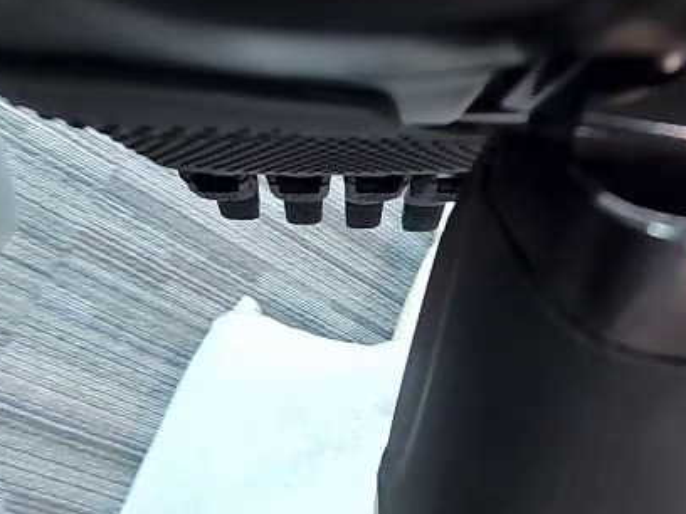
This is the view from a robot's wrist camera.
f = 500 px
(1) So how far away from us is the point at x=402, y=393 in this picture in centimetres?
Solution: 7.7
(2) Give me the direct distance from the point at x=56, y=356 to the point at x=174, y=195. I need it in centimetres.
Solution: 22.9
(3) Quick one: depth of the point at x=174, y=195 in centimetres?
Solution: 62.9
